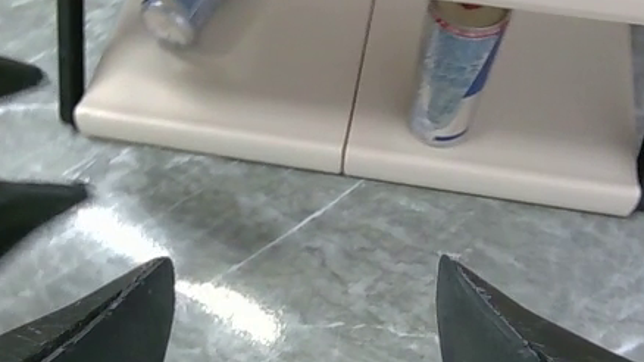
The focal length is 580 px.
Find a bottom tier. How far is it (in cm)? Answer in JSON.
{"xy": [271, 81], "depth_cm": 49.5}
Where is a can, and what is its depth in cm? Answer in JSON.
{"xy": [463, 34], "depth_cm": 35.2}
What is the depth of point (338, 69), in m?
0.500
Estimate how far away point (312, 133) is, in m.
0.472
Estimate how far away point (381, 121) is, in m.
0.476
